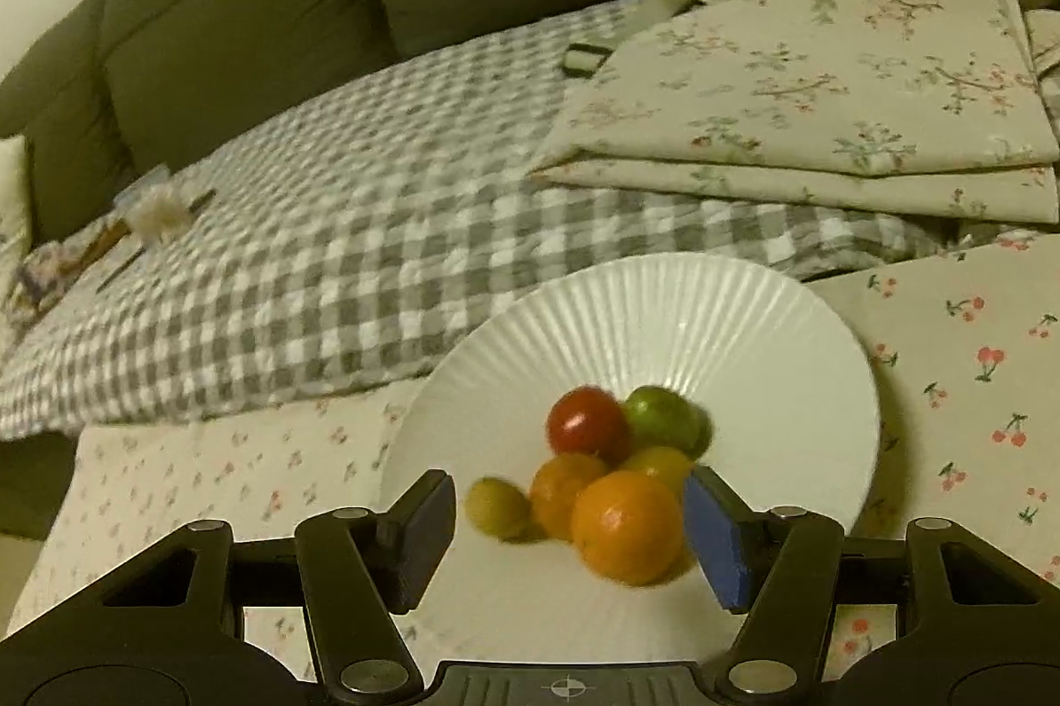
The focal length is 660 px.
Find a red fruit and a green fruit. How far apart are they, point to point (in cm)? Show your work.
Red fruit: pixel (589, 421), depth ≈ 27.6 cm
Green fruit: pixel (663, 417), depth ≈ 26.5 cm
Difference across the image ≈ 3.0 cm
Depth difference = 27.6 - 26.5 = 1.1 cm
Distance = √(difference across the image² + depth difference²) = √(3.0² + 1.1²) = 3.2 cm
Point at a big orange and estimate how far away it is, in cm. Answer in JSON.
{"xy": [629, 528], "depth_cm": 21.7}
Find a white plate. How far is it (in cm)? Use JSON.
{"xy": [792, 350], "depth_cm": 26.3}
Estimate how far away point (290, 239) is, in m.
0.451
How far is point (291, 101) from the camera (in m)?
0.838
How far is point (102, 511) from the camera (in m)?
0.422
